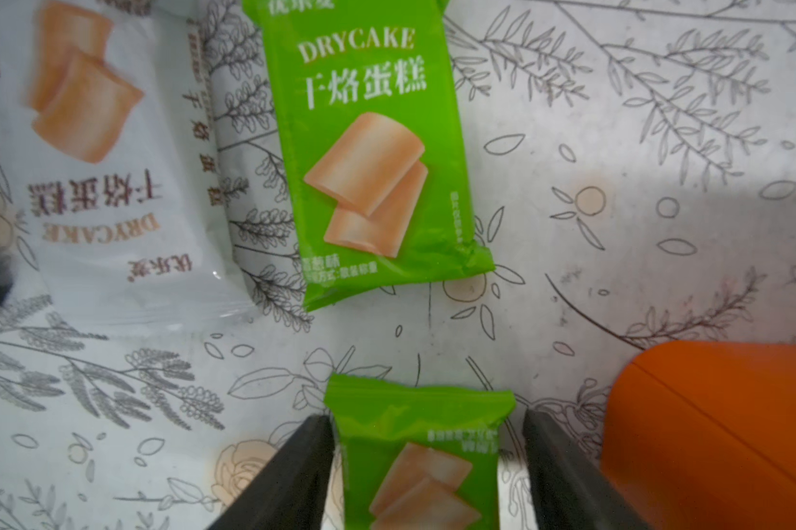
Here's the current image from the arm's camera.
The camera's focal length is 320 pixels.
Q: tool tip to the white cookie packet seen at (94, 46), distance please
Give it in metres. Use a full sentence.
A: From the fingertips, the distance to the white cookie packet seen at (94, 46) comes to 0.120 metres.
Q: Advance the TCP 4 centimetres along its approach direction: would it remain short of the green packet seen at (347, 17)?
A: no
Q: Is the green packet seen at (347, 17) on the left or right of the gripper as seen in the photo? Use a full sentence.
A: With the gripper as reference, the green packet seen at (347, 17) sits to the left.
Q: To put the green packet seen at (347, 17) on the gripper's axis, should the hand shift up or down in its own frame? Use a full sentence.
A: To aim directly at the green packet seen at (347, 17), the end effector must shift, in its own frame, up.
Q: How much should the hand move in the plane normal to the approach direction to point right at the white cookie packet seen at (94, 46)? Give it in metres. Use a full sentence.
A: Aligning the claw with the white cookie packet seen at (94, 46) in gripper coordinates takes 0.074 metres to the left and 0.092 metres up.
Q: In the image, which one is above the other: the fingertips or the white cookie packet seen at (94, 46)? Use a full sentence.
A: In the image, the white cookie packet seen at (94, 46) is above the fingertips.
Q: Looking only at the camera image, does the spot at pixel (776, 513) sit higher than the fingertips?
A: No.
